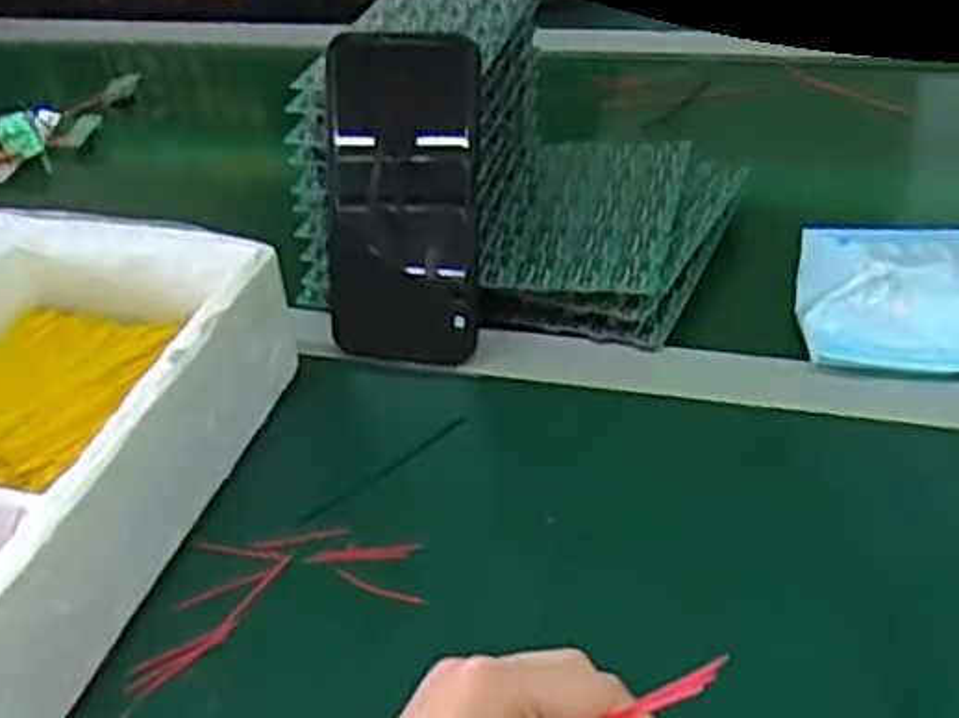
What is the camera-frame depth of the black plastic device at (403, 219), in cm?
59.2
